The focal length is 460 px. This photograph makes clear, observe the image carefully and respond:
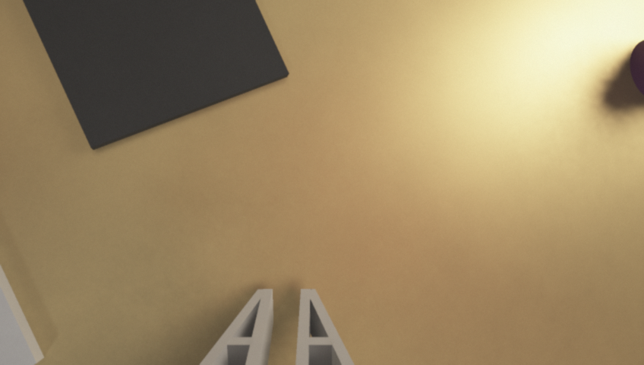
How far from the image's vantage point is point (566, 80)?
208 mm

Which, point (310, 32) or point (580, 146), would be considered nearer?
point (310, 32)

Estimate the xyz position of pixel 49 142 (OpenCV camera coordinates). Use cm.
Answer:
(-8.8, -1.3, 14.9)

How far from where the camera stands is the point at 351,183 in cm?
17.5

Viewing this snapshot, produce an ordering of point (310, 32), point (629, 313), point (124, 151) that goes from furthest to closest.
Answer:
point (629, 313) > point (310, 32) > point (124, 151)

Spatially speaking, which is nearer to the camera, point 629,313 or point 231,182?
point 231,182

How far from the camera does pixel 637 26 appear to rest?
0.224 metres

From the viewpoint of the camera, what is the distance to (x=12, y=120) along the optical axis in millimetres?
147

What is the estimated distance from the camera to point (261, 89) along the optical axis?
17.0 cm

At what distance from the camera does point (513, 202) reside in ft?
0.633

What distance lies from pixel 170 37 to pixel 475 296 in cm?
15.0

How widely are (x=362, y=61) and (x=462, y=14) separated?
53 millimetres

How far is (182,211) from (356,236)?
6.3cm

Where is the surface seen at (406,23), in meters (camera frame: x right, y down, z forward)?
(0.035, -0.066, 0.190)

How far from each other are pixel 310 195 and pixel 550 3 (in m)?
0.146

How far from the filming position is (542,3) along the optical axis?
0.689 feet

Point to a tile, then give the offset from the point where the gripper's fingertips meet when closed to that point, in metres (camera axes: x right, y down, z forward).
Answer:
[153,58], offset (-0.046, -0.084, 0.001)

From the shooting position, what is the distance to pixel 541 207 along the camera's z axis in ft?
0.644
